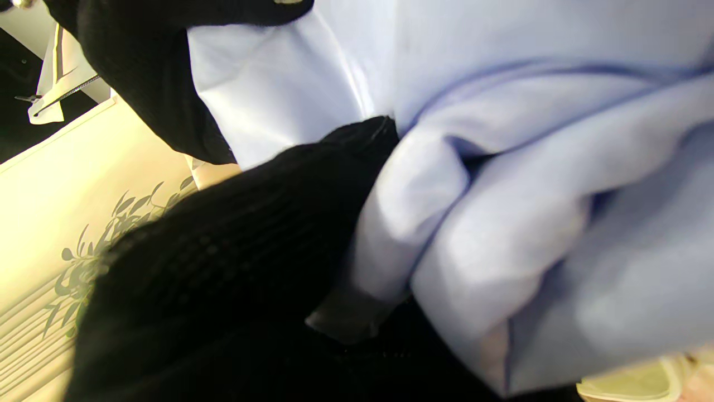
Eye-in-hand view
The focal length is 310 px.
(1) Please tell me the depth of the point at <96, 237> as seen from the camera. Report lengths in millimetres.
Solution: Around 602 millimetres.
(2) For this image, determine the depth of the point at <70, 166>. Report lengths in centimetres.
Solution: Around 74.2 centimetres.
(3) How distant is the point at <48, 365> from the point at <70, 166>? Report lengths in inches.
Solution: Around 19.2 inches.
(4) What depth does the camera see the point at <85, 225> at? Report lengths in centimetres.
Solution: Around 62.8 centimetres.
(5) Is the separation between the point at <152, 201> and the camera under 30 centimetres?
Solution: No.
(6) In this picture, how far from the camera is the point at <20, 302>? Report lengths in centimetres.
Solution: Around 56.2 centimetres.
